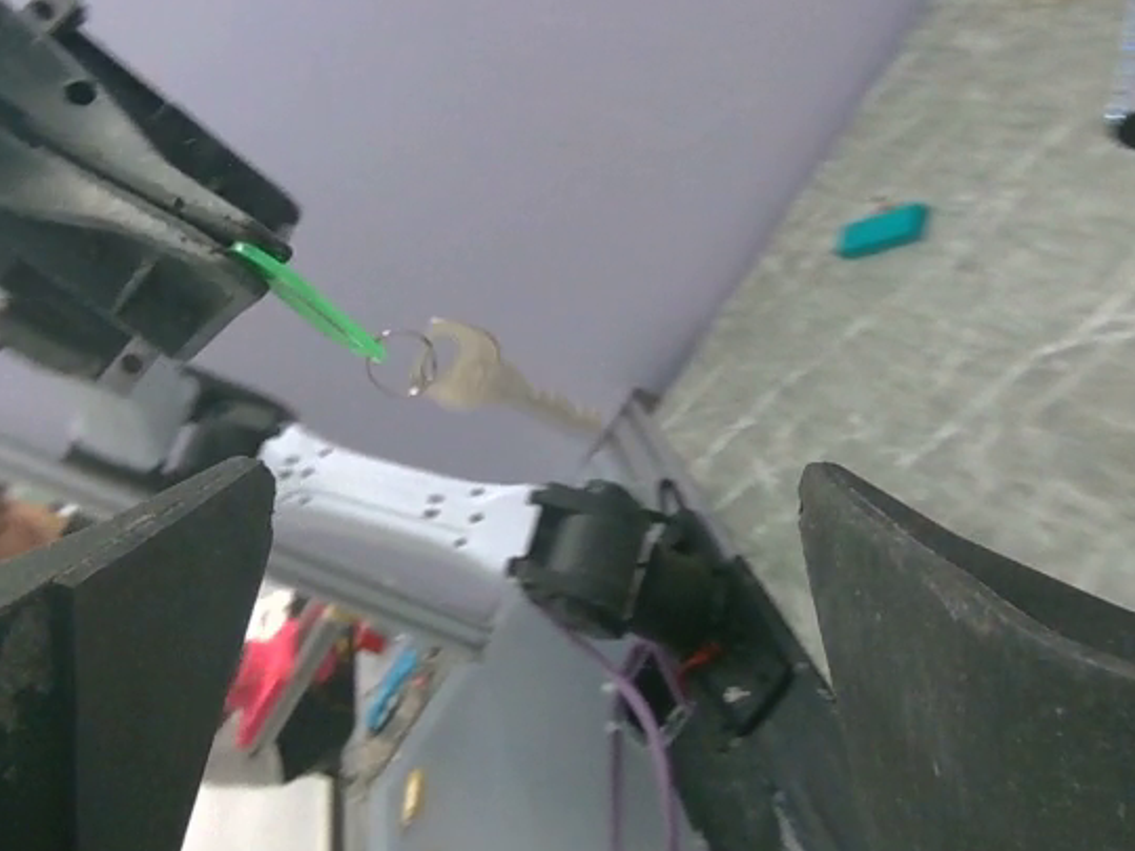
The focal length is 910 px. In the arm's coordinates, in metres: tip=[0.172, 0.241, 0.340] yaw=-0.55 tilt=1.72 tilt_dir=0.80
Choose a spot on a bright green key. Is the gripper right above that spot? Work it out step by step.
Bright green key: at (314, 307)
Going straight down, the gripper lands: right of the image
Gap right in the image ~ -0.040 m
Gap up in the image ~ 0.071 m
Image right, in the arm's axes = (cos(yaw), sin(yaw)) = (cos(-0.55), sin(-0.55)) = (0.853, -0.523)
Image up, in the arm's axes = (-sin(yaw), cos(yaw)) = (0.523, 0.853)
Move = gap right * image right + gap up * image up = -0.040 * (0.853, -0.523) + 0.071 * (0.523, 0.853) = (0.003, 0.081) m
Goal = tip + move = (0.172, 0.241) + (0.003, 0.081) = (0.175, 0.322) m
Distance to move = sqrt(0.003**2 + 0.081**2) = 0.081 m
Lined up (within 0.02 m)? 0.081 >= 0.02, so no
